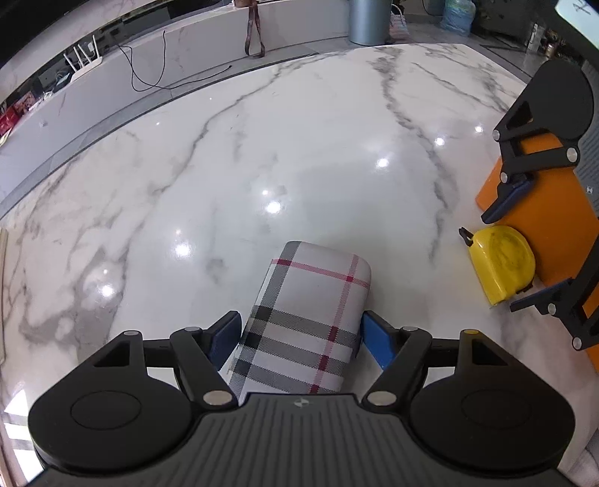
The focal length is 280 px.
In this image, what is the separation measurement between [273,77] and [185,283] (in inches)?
11.40

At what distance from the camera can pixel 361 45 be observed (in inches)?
51.06

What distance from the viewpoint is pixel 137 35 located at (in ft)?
3.219

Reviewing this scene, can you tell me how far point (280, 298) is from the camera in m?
0.154

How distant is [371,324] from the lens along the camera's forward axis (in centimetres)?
13.3

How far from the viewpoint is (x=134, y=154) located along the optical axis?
0.265 m

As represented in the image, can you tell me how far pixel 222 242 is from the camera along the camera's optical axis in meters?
0.199

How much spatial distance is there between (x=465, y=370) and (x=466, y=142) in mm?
263

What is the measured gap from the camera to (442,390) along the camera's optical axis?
57 millimetres

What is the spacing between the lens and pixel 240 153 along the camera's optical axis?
244mm

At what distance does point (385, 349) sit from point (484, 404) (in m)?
0.063

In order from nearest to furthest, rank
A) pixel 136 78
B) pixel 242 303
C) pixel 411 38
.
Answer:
pixel 242 303 → pixel 136 78 → pixel 411 38

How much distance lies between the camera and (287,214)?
0.207m

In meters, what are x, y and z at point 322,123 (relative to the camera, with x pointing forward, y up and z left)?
(0.259, 0.126, -0.022)

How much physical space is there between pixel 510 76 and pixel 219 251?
60.0 centimetres

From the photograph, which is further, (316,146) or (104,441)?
(316,146)

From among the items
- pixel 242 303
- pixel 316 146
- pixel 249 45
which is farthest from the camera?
pixel 249 45

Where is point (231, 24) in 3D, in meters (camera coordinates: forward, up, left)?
(1.060, 1.158, 0.360)

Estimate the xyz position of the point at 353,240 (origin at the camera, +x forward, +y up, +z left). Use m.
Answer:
(0.193, 0.007, -0.037)

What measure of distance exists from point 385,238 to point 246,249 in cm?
9.8

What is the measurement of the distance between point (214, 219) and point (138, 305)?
88 millimetres

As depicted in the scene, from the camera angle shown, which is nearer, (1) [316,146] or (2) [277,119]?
(1) [316,146]

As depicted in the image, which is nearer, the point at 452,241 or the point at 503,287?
the point at 503,287
